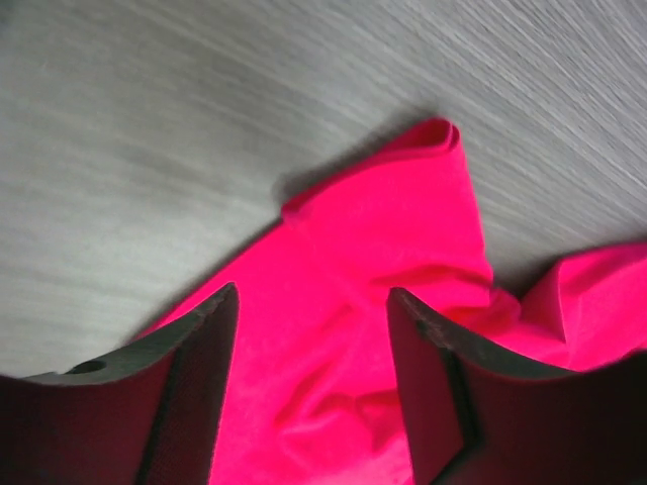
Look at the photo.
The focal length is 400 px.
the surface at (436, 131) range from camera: 0.174 m.
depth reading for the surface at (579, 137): 0.217 m.
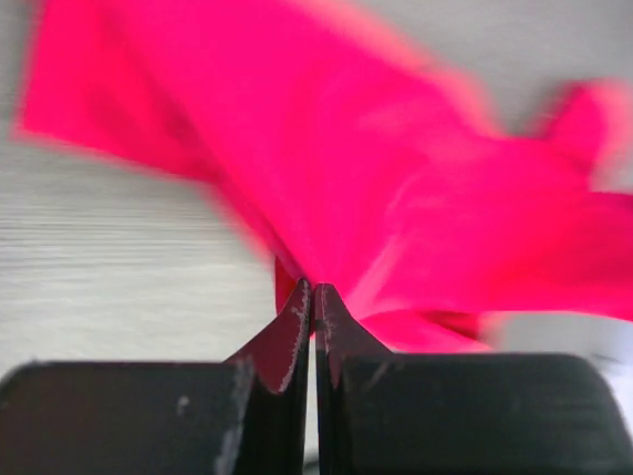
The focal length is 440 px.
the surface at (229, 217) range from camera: 0.253 m.
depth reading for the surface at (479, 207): 0.330 m.
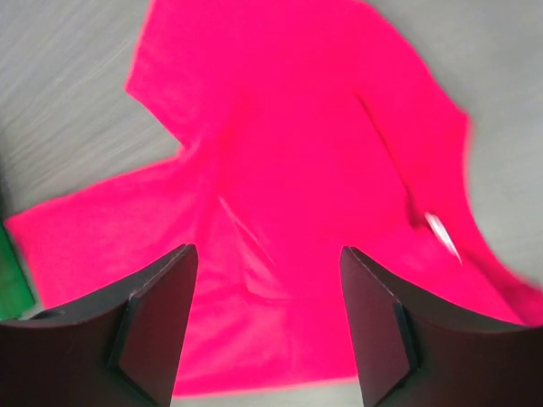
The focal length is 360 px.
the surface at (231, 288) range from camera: 0.389 m.
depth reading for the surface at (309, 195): 0.327 m.
